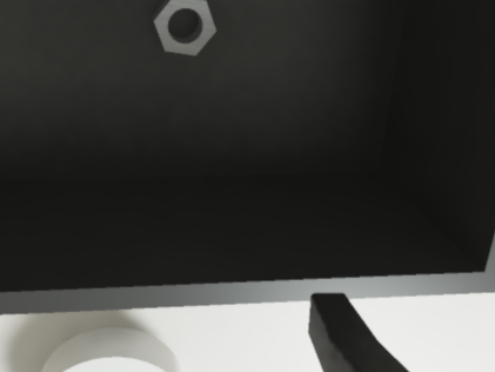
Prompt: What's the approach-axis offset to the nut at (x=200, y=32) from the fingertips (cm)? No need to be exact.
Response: 8 centimetres.

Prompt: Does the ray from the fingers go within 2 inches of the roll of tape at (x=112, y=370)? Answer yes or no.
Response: no

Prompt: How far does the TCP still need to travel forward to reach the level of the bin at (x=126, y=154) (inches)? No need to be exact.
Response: Something like 3 inches.

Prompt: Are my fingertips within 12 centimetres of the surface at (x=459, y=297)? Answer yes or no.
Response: no

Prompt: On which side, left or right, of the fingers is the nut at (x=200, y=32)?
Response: Hmm, right.

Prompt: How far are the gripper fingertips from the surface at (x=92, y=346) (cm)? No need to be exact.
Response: The gap is 11 centimetres.

